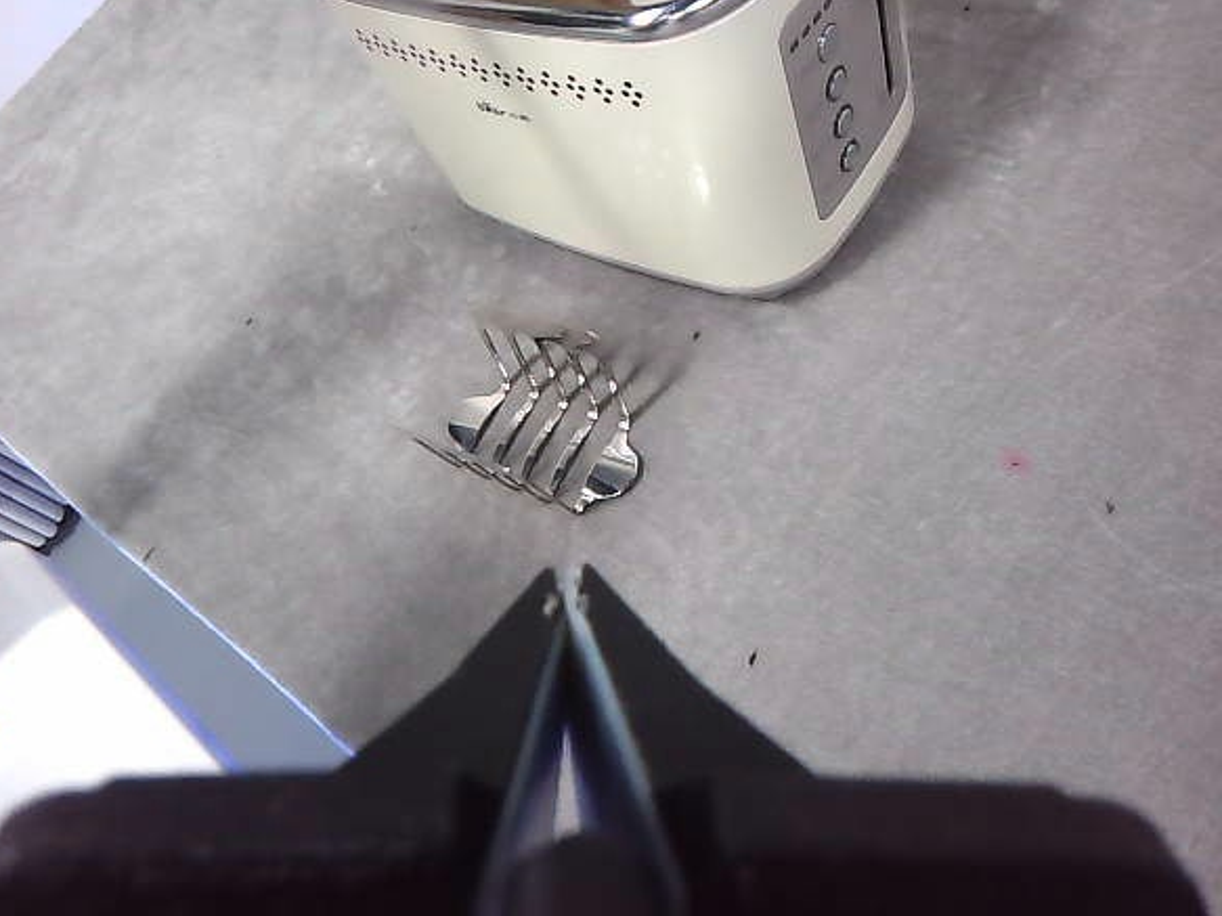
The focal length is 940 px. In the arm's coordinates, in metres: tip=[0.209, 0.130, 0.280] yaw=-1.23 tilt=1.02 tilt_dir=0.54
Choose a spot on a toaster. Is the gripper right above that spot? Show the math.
Toaster: pixel (684, 107)
Where the gripper would land: below the picture
Gap right in the picture ≈ 0.008 m
Gap up in the picture ≈ 0.247 m
Picture right, in the arm's axes = (cos(yaw), sin(yaw)) = (cos(-1.23), sin(-1.23)) = (0.334, -0.942)
Picture up, in the arm's axes = (-sin(yaw), cos(yaw)) = (0.942, 0.334)
Move = gap right * picture right + gap up * picture up = 0.008 * (0.334, -0.942) + 0.247 * (0.942, 0.334) = (0.235, 0.075) m
Goal = tip + move = (0.209, 0.130) + (0.235, 0.075) = (0.444, 0.205) m
Distance to move = sqrt(0.235^2 + 0.075^2) = 0.247 m
Lined up (within 0.02 m)? 0.247 >= 0.02, so no
